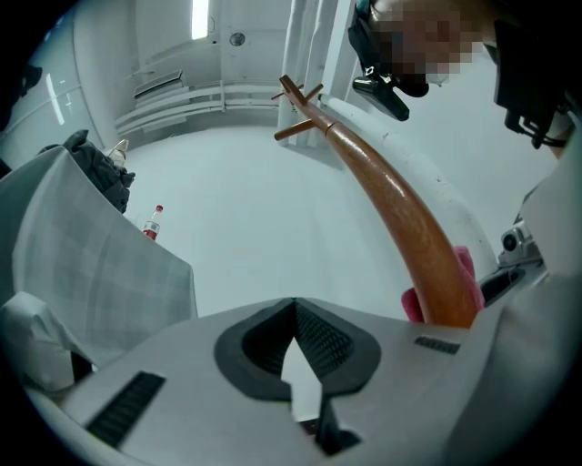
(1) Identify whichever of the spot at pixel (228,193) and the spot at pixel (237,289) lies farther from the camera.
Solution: spot at pixel (228,193)
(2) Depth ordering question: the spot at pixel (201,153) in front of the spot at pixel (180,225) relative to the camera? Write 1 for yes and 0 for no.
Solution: 0
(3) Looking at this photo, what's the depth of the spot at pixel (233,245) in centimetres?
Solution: 51.0
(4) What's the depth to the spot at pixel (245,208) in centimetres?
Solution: 61.4
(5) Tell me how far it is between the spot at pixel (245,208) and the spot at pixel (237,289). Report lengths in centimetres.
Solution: 36.2
